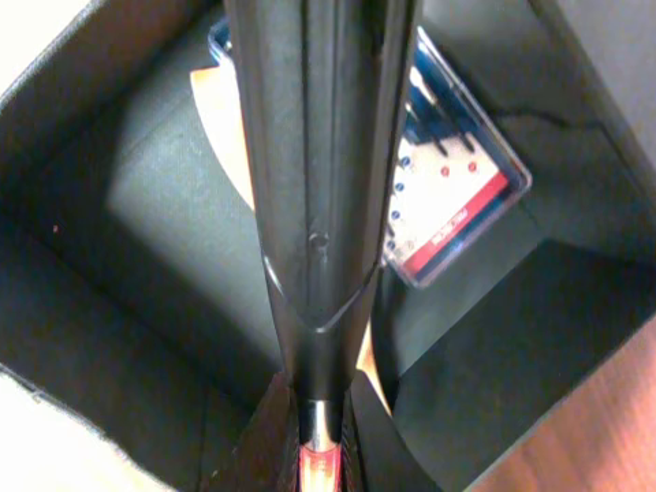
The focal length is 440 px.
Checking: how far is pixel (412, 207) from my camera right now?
The camera is 192 millimetres from pixel (412, 207).

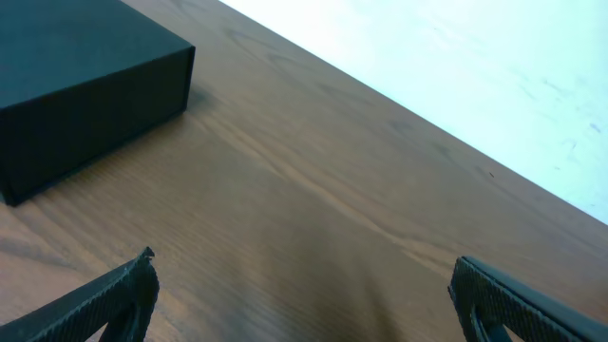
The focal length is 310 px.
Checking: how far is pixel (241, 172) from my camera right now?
The camera is 322 millimetres from pixel (241, 172).

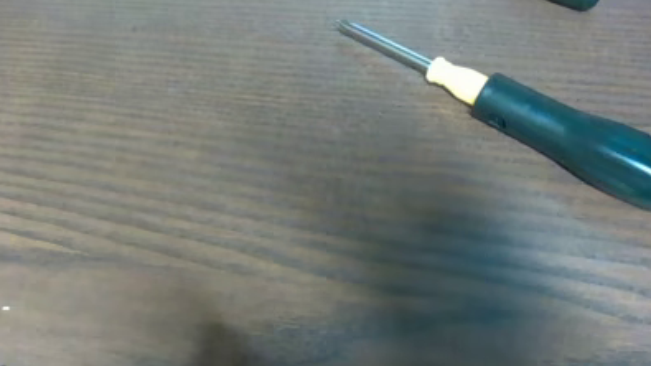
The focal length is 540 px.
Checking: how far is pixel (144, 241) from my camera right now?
The camera is 199 millimetres from pixel (144, 241).

